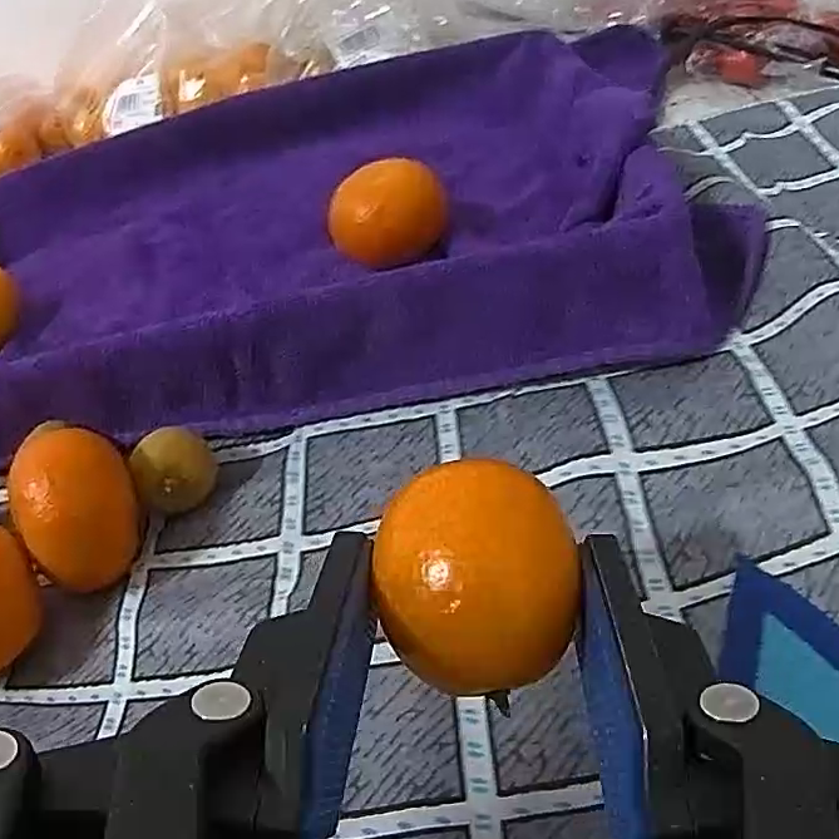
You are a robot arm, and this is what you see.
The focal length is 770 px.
Question: Looking at the picture, what's the actual width of the orange at (477, 556)? Give it in cm. Answer in a sentence.
Answer: Width-wise, the orange at (477, 556) comes in at 2.8 centimeters.

Question: how far apart the purple towel at (171, 256) and the orange at (477, 556)
Give it in cm. Answer in a sentence.
Answer: The 3D distance between the purple towel at (171, 256) and the orange at (477, 556) comes to 25.7 centimeters.

